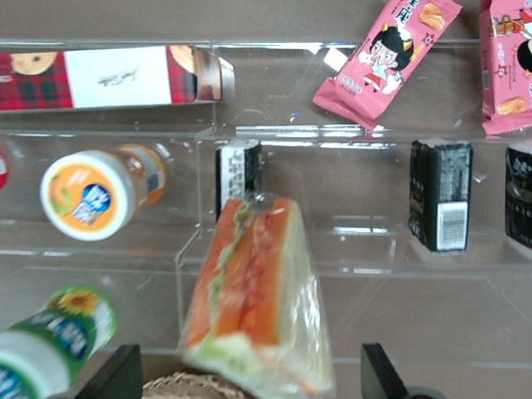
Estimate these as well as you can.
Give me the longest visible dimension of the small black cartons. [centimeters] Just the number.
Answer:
7.5
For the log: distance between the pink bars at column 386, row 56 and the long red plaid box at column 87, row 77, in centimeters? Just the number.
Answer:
22.7
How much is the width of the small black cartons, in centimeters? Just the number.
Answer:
4.5
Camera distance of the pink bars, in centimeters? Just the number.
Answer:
30.3
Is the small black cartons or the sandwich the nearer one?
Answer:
sandwich
